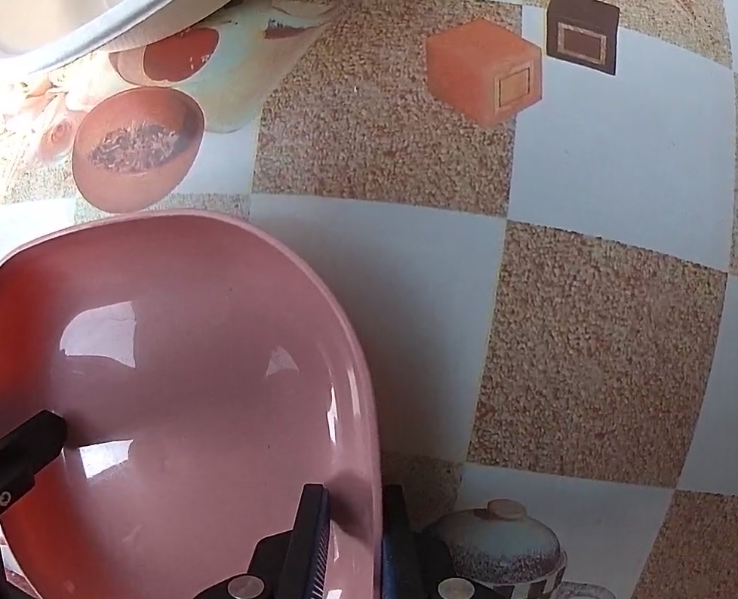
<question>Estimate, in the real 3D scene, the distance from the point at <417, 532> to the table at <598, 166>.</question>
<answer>Roughly 79 millimetres in a straight line.</answer>
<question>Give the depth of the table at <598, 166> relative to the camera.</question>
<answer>Approximately 77 millimetres.</answer>
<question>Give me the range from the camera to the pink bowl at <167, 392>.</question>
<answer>94 millimetres.</answer>
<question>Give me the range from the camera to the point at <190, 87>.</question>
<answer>86 millimetres.</answer>
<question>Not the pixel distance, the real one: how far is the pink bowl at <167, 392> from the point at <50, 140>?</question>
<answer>71 millimetres</answer>
